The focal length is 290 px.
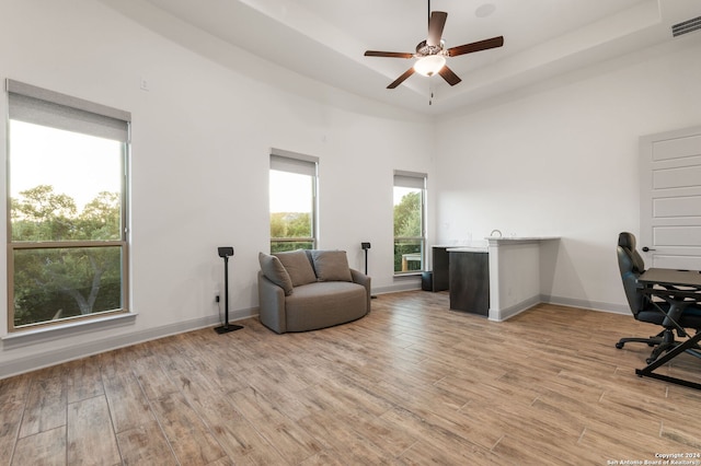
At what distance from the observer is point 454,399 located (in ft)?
6.86

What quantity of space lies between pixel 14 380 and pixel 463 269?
16.3 ft

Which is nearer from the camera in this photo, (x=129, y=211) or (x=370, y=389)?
(x=370, y=389)

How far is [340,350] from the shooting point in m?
3.03

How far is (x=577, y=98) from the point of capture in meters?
4.76

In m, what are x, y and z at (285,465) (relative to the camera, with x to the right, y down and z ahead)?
(-0.33, 1.19, 1.50)

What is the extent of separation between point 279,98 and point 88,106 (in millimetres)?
2420

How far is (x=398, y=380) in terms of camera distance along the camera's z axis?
239 cm

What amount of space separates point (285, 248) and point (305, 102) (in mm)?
2486

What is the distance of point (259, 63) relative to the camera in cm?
439

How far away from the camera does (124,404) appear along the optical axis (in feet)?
6.81

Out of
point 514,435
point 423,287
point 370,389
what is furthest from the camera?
point 423,287

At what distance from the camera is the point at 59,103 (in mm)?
2824

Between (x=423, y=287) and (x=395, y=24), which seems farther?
(x=423, y=287)

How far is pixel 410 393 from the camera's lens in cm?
218

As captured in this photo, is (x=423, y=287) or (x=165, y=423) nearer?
(x=165, y=423)

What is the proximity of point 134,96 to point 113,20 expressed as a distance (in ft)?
2.54

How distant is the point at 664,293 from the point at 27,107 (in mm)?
5609

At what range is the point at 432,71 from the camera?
11.0 ft

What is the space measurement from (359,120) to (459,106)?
2.21 metres

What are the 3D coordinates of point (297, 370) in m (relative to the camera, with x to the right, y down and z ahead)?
(-0.47, 1.21, 2.59)

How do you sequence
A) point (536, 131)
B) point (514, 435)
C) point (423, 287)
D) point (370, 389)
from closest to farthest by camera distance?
point (514, 435) → point (370, 389) → point (536, 131) → point (423, 287)

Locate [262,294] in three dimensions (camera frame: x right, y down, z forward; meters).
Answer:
(-1.17, 0.82, 3.90)
